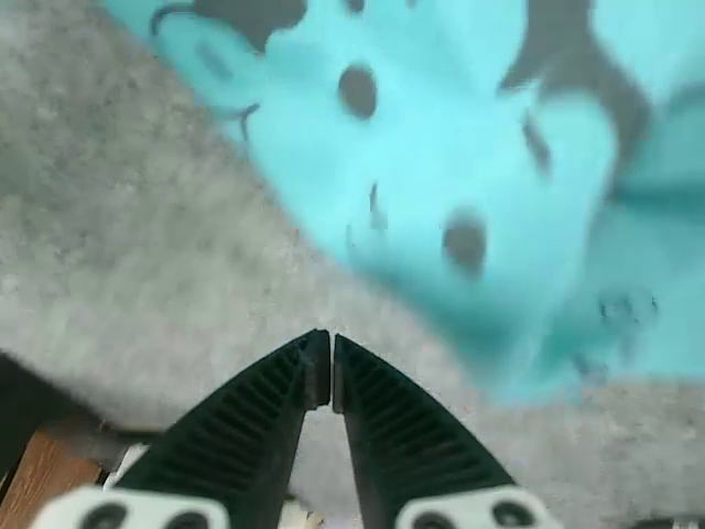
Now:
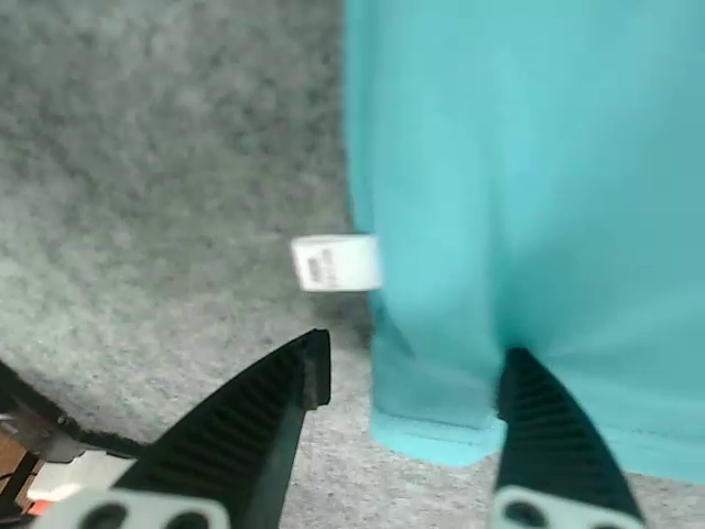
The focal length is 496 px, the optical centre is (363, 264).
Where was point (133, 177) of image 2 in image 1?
[47, 178]
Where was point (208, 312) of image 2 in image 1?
[131, 269]
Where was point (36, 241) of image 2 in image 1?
[21, 251]
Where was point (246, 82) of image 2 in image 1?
[68, 93]
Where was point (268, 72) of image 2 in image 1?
[74, 83]
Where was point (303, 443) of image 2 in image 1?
hidden
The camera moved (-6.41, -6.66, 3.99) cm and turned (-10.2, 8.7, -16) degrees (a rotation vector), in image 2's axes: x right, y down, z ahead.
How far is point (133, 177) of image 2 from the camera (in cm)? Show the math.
Match in image 1: (47, 178)
Lens distortion: small
Without the rotation = (47, 178) rotated by (10.2, -8.7, 16) degrees = (-40, -47)
Parallax in y = -47 − 177 = -224 px
Pixels from centre = -47 − 264 = -311 px
Depth = (focal length × move down − pixels from centre × move ahead) ÷ parallax = (496 × (-6.66) − (-311) × 3.99) ÷ (-224) = (-3303.36 − (-1240.89)) ÷ (-224) = -2062.47 ÷ (-224) = 9.2 cm
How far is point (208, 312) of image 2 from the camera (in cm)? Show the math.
Match in image 1: (131, 269)
Lens distortion: small
Without the rotation = (131, 269) rotated by (10.2, -8.7, 16) degrees = (46, 94)
Parallax in y = 94 − 312 = -218 px
Pixels from centre = 94 − 264 = -170 px
Depth = (focal length × move down − pixels from centre × move ahead) ÷ parallax = (496 × (-6.66) − (-170) × 3.99) ÷ (-218) = (-3303.36 − (-678.3)) ÷ (-218) = -2625.06 ÷ (-218) = 12.0 cm
